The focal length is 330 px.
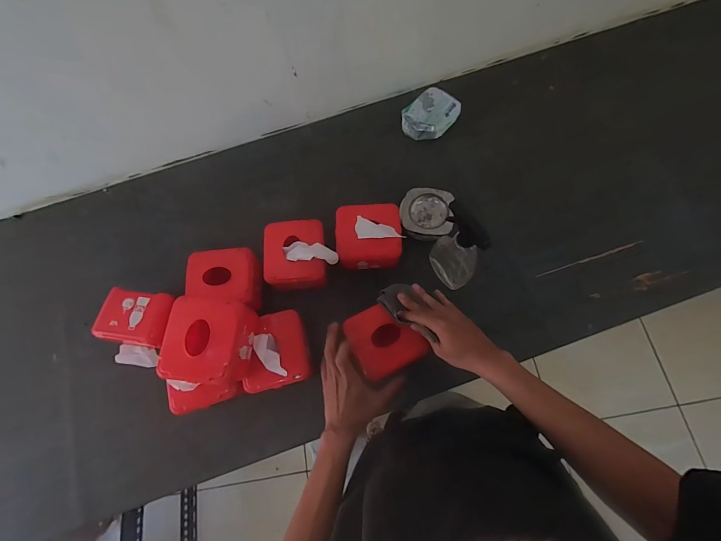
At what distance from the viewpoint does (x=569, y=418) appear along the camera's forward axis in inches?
16.25

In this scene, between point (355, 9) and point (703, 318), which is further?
point (703, 318)

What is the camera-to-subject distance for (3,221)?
0.768 meters

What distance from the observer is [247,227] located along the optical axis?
0.795 metres

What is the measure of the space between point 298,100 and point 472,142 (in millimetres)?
422

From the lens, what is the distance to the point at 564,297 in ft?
2.238

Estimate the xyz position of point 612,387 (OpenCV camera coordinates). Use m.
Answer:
(0.934, 0.434, 1.223)

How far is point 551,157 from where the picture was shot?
0.846 m

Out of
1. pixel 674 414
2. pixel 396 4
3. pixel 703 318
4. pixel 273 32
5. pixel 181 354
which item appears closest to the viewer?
pixel 181 354

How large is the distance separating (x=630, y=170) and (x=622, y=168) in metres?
0.017

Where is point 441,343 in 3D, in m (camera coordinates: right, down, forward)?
(0.128, 0.116, 0.523)

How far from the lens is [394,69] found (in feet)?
2.655

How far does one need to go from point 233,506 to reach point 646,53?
6.290ft

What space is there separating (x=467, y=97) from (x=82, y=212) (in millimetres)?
981

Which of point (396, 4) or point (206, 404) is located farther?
point (396, 4)

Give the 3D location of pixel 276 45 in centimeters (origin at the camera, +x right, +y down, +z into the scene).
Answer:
(-16.7, -44.8, 65.7)

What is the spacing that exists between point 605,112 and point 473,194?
381 mm

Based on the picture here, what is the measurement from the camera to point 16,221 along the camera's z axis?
77.5cm

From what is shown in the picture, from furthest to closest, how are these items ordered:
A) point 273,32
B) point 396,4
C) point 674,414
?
point 674,414
point 396,4
point 273,32

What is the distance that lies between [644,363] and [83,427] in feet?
5.707

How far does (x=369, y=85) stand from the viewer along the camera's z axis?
32.47 inches

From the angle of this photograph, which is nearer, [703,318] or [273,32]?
[273,32]

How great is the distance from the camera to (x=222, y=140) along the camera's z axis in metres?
0.817
